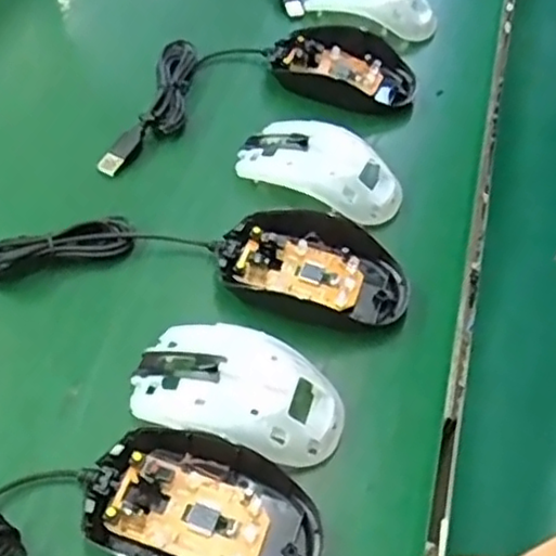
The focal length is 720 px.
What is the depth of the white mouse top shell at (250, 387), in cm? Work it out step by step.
Edges: (140, 356), (344, 421)
True size: about 10.3 cm
Size in the image = sqrt((344 - 140)^2 + (421 - 356)^2) = 214 px
Depth = focal length * true size / size in the image = 720 * 10.3 / 214 = 34.7 cm
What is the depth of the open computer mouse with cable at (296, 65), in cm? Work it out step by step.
Edges: (97, 162), (415, 91)
True size: about 22.4 cm
Size in the image = sqrt((415 - 97)^2 + (162 - 91)^2) = 326 px
Depth = focal length * true size / size in the image = 720 * 22.4 / 326 = 49.5 cm
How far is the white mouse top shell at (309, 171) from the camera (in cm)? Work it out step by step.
Edges: (245, 139), (402, 200)
True size: about 10.3 cm
Size in the image = sqrt((402 - 245)^2 + (200 - 139)^2) = 168 px
Depth = focal length * true size / size in the image = 720 * 10.3 / 168 = 44.1 cm
